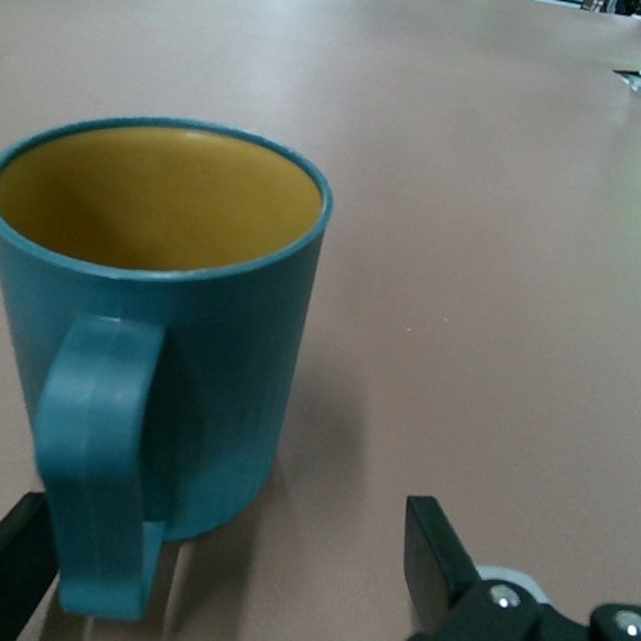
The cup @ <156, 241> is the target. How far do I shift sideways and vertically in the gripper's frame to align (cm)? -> left 2.5 cm, then up 7.3 cm
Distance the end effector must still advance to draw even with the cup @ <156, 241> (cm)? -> 2.1 cm
